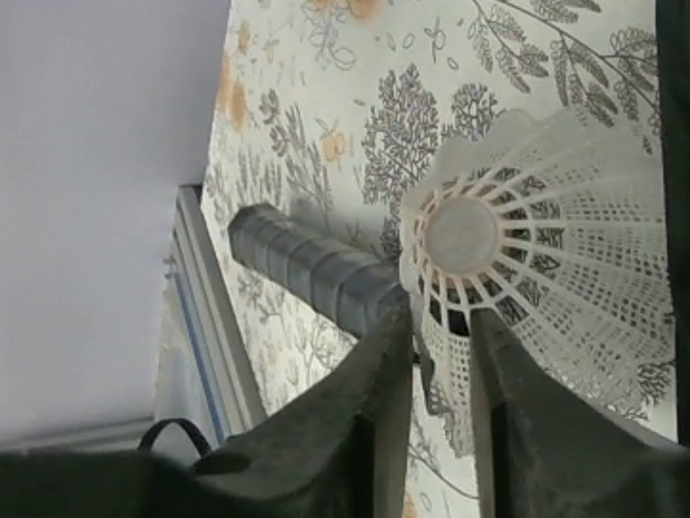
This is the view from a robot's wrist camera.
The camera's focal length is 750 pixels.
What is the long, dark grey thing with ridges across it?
I can't tell exactly what it is, but it looks like a ridged, oblong block or tube.
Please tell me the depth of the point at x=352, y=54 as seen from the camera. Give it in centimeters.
27.6 centimetres.
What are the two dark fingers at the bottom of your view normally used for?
Gripping and holding objects
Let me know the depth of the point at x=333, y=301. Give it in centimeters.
23.6 centimetres.
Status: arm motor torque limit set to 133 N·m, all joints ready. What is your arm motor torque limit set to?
My arm motor torque limit is set to 133 N·m.
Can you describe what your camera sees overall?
Two dark gripper fingers reach in from the bottom of the view towards a white, openwork plastic object with a round base. Beside it is a dark grey, ridged oblong object, and both are on a pale surface printed with plants. A plain, pale wall-like area fills the upper left.
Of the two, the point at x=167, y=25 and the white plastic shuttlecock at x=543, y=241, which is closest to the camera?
The white plastic shuttlecock at x=543, y=241.
